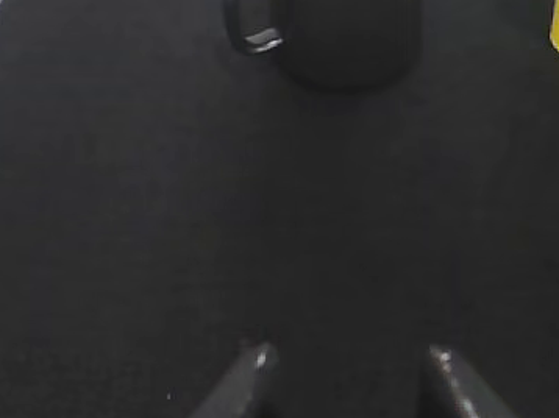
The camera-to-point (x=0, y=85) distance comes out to 44.4 cm.
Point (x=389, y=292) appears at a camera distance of 33.0 cm.
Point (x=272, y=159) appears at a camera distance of 39.0 cm.
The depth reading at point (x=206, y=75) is 43.9 cm.
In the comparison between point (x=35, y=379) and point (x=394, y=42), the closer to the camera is point (x=35, y=379).
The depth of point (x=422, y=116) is 40.4 cm.
